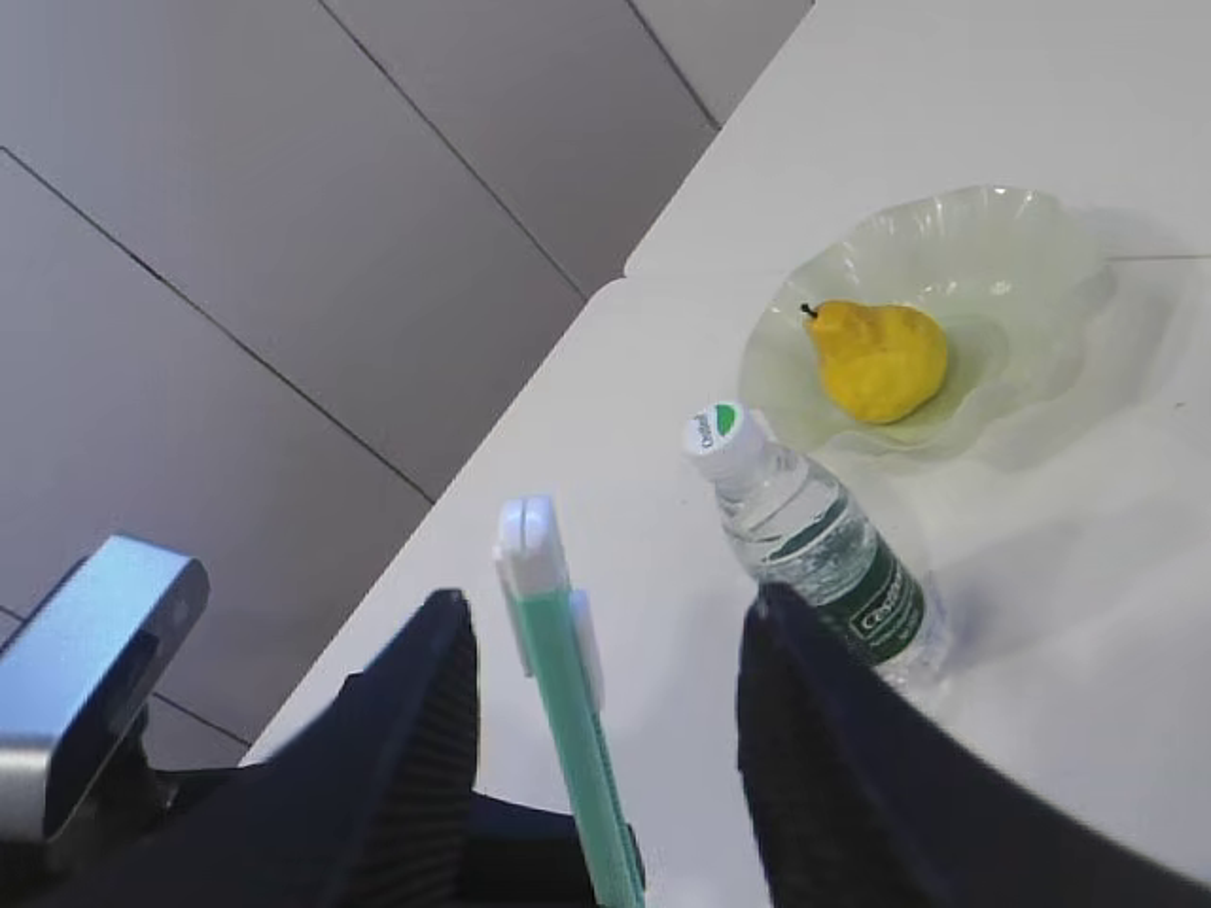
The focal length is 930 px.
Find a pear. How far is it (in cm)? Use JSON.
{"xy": [877, 360], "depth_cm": 54.5}
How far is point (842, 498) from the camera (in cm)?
41.1
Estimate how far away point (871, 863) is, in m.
0.069
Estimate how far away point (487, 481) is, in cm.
87.1
